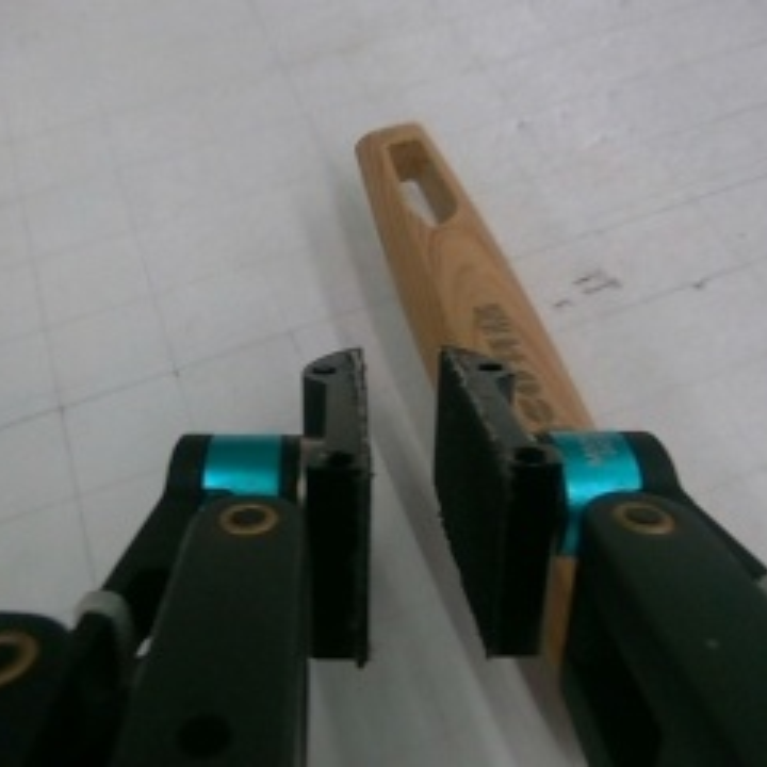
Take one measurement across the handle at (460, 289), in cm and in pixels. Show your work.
Actual size: about 1.9 cm
Endpoints: (409, 317), (505, 266)
Apparent size = sqrt((505 - 409)^2 + (317 - 266)^2) = 109 px
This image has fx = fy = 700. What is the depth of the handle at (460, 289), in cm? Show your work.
Distance = focal length * actual size / apparent size = 700 * 1.9 / 109 = 12.2 cm
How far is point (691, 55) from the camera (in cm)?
17.7
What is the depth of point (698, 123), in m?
0.166
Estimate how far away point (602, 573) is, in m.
0.063
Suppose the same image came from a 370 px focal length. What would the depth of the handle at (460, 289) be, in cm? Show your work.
Distance = focal length * actual size / apparent size = 370 * 1.9 / 109 = 6.4 cm
